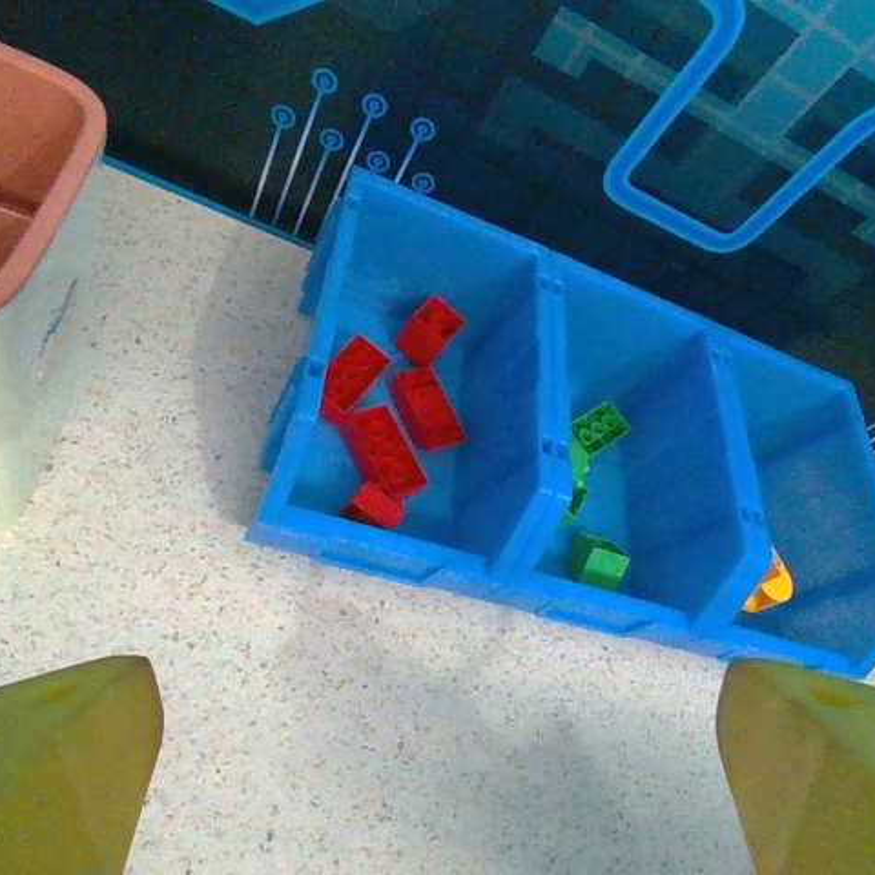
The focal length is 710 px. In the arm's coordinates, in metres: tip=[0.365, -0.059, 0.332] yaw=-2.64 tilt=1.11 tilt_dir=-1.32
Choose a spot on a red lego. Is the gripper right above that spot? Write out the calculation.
Red lego: at (416, 391)
Going straight down, the gripper lands at: (138, 837)
Gap right in the picture ≈ 0.125 m
Gap up in the picture ≈ 0.285 m
Picture right, in the arm's axes = (cos(yaw), sin(yaw)) = (cos(-2.64), sin(-2.64)) = (-0.877, -0.481)
Picture up, in the arm's axes = (-sin(yaw), cos(yaw)) = (0.481, -0.877)
Move = gap right · picture right + gap up · picture up = 0.125 · (-0.877, -0.481) + 0.285 · (0.481, -0.877) = (0.027, -0.310) m
Goal = tip + move = (0.365, -0.059) + (0.027, -0.310) = (0.392, -0.369) m
Length of the move = √(0.027² + (-0.310)²) = 0.311 m
Lined up (within 0.02 m)? 0.311 ≥ 0.02, so no
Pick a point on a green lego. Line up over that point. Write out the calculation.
Green lego: at (598, 564)
Going straight down, the gripper lands at: (138, 837)
Gap right in the picture ≈ 0.266 m
Gap up in the picture ≈ 0.177 m
Picture right, in the arm's axes = (cos(yaw), sin(yaw)) = (cos(-2.64), sin(-2.64)) = (-0.877, -0.481)
Picture up, in the arm's axes = (-sin(yaw), cos(yaw)) = (0.481, -0.877)
Move = gap right · picture right + gap up · picture up = 0.266 · (-0.877, -0.481) + 0.177 · (0.481, -0.877) = (-0.148, -0.283) m
Goal = tip + move = (0.365, -0.059) + (-0.148, -0.283) = (0.217, -0.342) m
Length of the move = √((-0.148)² + (-0.283)²) = 0.319 m
Already lined up (within 0.02 m)? 0.319 ≥ 0.02, so no
